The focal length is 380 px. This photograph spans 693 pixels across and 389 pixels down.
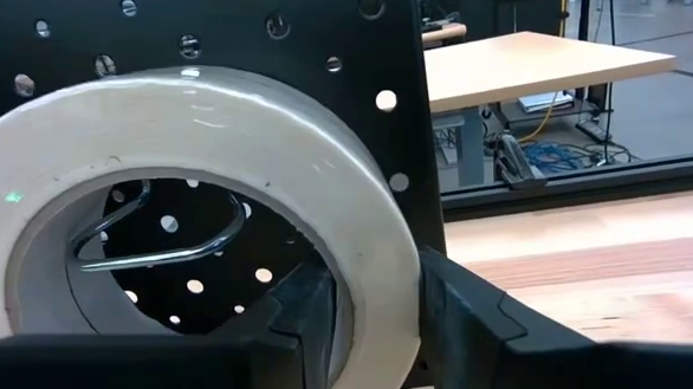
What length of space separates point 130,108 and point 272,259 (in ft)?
0.223

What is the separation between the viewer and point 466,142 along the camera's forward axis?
111.2cm

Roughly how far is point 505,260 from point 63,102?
0.792 feet

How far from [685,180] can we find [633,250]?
0.309ft

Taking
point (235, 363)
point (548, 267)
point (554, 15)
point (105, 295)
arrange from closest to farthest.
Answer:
point (235, 363)
point (105, 295)
point (548, 267)
point (554, 15)

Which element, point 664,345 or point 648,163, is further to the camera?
point 648,163

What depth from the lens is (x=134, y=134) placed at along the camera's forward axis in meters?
0.074

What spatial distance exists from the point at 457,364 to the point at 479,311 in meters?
0.014

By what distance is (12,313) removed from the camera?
88 millimetres

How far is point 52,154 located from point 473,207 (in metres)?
0.271

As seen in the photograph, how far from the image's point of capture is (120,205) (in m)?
0.119

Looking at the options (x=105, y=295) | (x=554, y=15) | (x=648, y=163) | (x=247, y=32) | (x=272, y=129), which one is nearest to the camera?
(x=272, y=129)

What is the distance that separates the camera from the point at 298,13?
99mm

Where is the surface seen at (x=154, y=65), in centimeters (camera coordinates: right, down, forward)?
(-5.3, -3.6, 10.4)

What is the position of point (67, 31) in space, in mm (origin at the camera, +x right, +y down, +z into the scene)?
(-76, -44, 101)

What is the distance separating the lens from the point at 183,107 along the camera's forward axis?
0.073m

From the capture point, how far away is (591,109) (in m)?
2.443

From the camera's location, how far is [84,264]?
0.112m

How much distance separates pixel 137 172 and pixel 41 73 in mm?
59

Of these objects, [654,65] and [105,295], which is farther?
[654,65]

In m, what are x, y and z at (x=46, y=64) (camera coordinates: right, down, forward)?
(-0.084, -0.037, 0.104)

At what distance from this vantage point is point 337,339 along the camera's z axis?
9.6 centimetres
